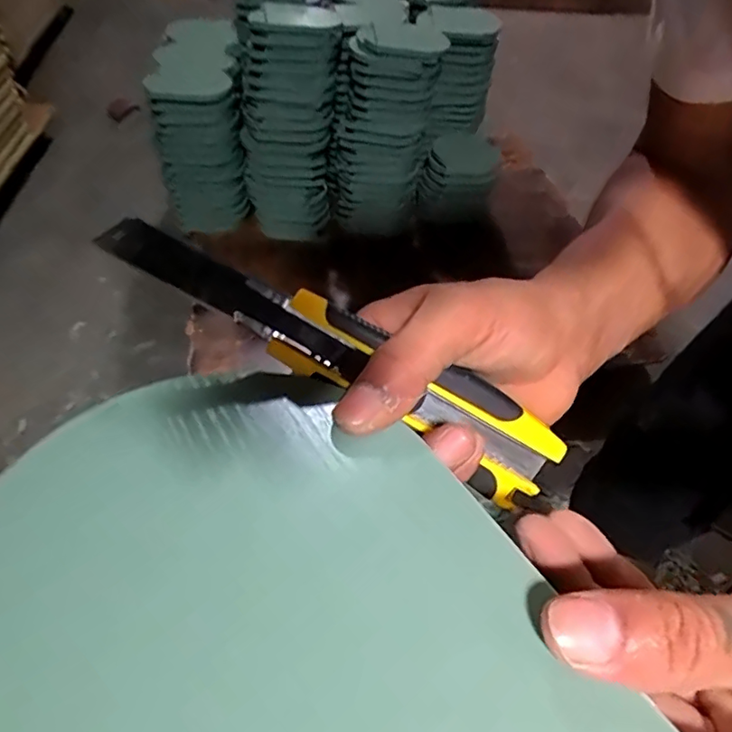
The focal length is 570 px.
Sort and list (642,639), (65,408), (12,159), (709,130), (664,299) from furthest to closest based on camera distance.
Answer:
(12,159), (65,408), (709,130), (664,299), (642,639)

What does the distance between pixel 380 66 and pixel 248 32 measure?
329 millimetres

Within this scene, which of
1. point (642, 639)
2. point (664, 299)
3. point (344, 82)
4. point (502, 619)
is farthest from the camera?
point (344, 82)

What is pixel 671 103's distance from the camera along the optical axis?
346mm

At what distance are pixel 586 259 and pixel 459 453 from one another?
14.8 centimetres

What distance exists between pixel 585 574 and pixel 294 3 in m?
1.661

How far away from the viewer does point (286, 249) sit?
170.7cm

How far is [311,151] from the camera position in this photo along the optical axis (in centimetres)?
156.7

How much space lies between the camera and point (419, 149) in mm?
1629

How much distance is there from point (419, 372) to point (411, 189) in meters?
1.618

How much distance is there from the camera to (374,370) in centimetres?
19.6

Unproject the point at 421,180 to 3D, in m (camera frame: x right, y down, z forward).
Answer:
(0.168, -0.563, 1.718)

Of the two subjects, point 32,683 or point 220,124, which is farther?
point 220,124

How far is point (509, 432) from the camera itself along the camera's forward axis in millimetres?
223

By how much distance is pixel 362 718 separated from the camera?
17.8 centimetres

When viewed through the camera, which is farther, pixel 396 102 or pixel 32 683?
pixel 396 102

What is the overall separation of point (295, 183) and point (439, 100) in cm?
47.6

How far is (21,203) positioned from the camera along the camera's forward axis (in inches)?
91.11

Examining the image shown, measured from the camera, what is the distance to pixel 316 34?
1495 mm

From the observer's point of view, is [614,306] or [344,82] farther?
[344,82]

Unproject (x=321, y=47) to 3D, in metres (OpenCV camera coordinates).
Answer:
(-0.118, -0.842, 1.498)

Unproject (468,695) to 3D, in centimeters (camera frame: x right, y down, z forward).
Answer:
(3.2, 10.4, 17.9)

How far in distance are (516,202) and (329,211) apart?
587mm
